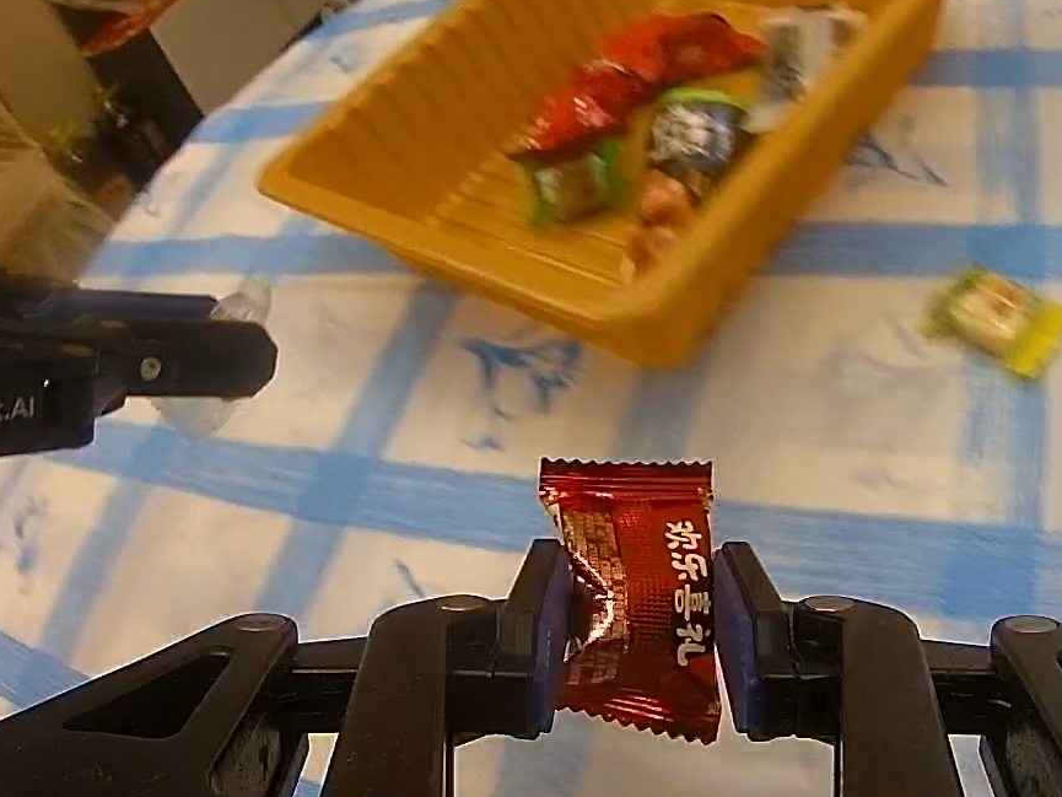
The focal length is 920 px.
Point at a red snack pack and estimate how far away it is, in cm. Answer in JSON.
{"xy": [631, 522], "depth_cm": 14.7}
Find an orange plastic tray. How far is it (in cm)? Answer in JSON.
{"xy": [406, 161], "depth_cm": 39.6}
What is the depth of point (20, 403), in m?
0.142
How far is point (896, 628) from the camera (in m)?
0.089
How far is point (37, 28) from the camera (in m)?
1.847
